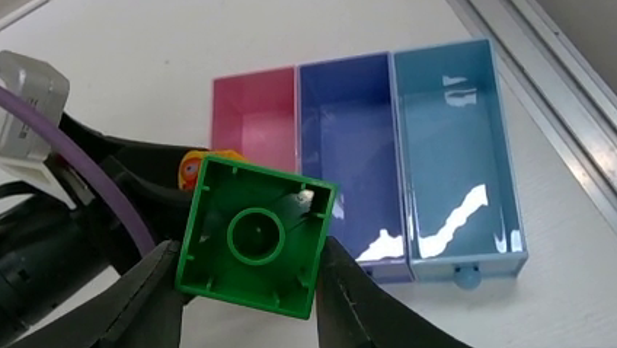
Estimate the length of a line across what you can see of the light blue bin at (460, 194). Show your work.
True span ≈ 18.0 cm
Edge pixels: (433, 47), (473, 287)
Apparent span = √((473 - 433)² + (287 - 47)²) = 243 px
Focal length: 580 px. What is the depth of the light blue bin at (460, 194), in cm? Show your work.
Distance from the camera = focal length · true span / apparent span = 580 · 18.0 / 243 = 43.0 cm
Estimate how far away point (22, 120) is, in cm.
24.3
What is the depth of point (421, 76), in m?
0.47
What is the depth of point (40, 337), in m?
0.09
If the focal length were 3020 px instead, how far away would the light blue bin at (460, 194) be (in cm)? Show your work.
Distance from the camera = focal length · true span / apparent span = 3020 · 18.0 / 243 = 223.7 cm
